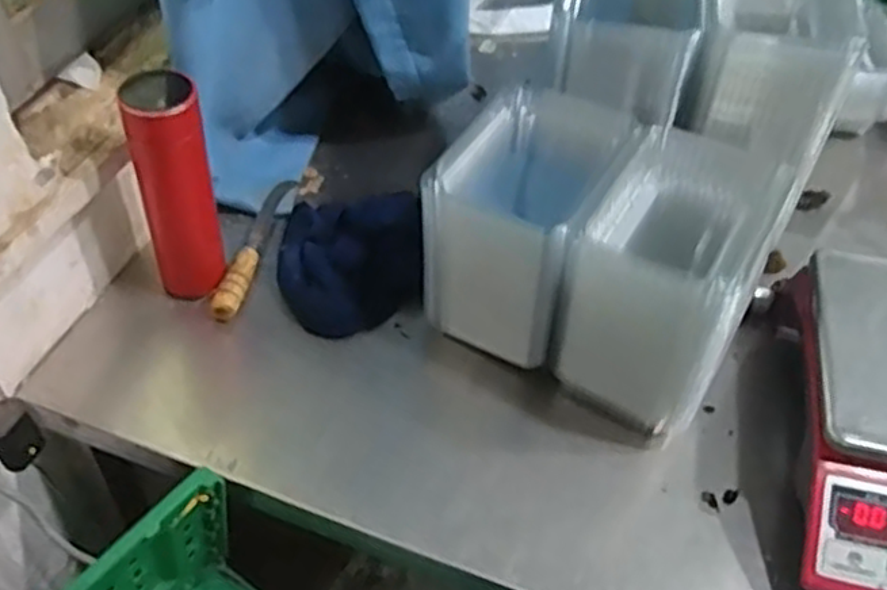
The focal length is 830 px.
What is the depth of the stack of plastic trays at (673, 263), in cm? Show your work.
Edge pixels: (724, 143), (606, 412)
Real span ≈ 26.2 cm
Span in the image = sqrt((724 - 606)^2 + (412 - 143)^2) = 294 px
Distance = focal length * real span / span in the image = 830 * 26.2 / 294 = 74.0 cm
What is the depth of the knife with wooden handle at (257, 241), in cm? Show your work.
Edge pixels: (294, 181), (215, 320)
Real span ≈ 16.6 cm
Span in the image = sqrt((294 - 215)^2 + (320 - 181)^2) = 160 px
Distance = focal length * real span / span in the image = 830 * 16.6 / 160 = 86.1 cm
